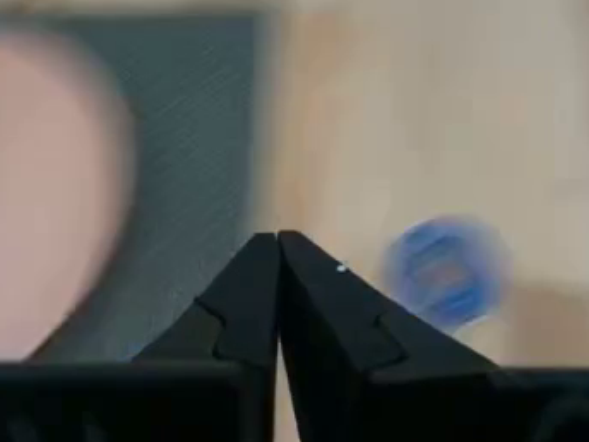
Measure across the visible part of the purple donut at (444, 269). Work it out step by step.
Real size ≈ 4.6 cm
Opposite edges: (418, 223), (473, 322)
Size in pixels = sqrt((473 - 418)^2 + (322 - 223)^2) = 113 px
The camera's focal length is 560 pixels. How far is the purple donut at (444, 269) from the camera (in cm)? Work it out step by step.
Distance from the camera = focal length * real size / size in pixels = 560 * 4.6 / 113 = 22.8 cm
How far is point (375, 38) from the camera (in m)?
0.306
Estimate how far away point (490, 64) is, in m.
0.291
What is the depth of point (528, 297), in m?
0.244
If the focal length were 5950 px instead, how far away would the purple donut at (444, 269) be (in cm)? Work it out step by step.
Distance from the camera = focal length * real size / size in pixels = 5950 * 4.6 / 113 = 242.2 cm
